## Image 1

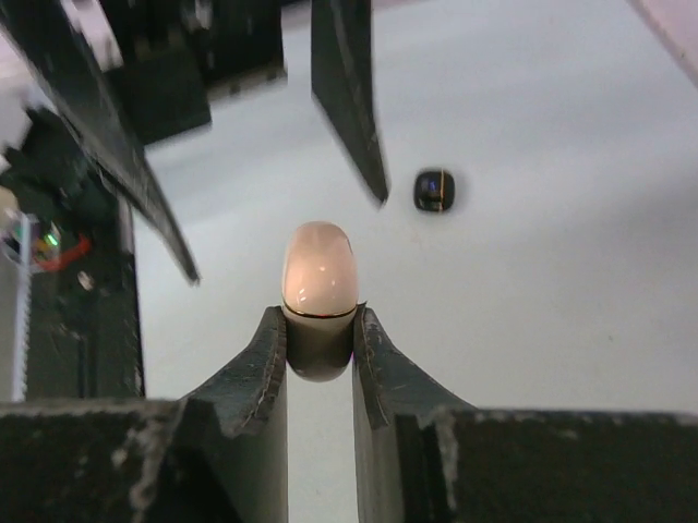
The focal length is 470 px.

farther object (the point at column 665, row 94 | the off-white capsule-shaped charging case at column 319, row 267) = the point at column 665, row 94
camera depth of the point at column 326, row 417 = 79 millimeters
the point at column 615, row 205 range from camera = 525 millimeters
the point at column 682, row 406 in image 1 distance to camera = 434 millimeters
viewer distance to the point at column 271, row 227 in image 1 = 529 millimeters
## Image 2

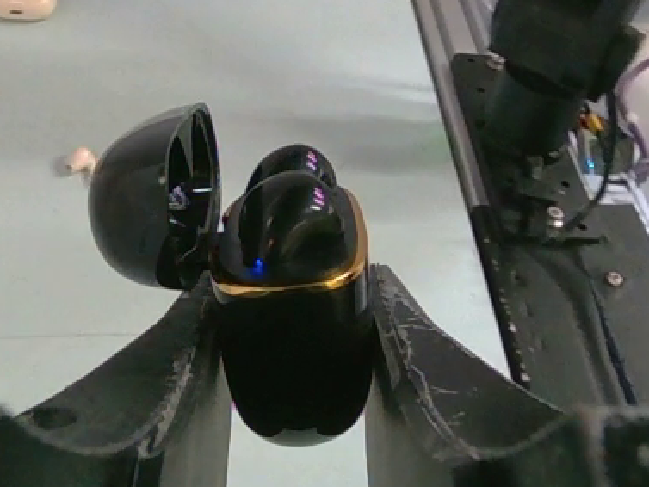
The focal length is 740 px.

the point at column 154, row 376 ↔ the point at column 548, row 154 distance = 473 millimeters
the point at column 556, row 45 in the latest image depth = 440 millimeters
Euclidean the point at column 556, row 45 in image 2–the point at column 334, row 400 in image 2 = 407 millimeters
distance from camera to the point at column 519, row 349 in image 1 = 461 millimeters
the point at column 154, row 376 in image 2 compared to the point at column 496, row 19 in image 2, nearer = the point at column 154, row 376 in image 2
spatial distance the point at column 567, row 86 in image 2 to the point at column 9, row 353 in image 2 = 360 millimeters
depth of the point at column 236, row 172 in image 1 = 564 millimeters
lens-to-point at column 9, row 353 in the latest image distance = 382 millimeters
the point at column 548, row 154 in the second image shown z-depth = 519 millimeters
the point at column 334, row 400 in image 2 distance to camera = 82 millimeters
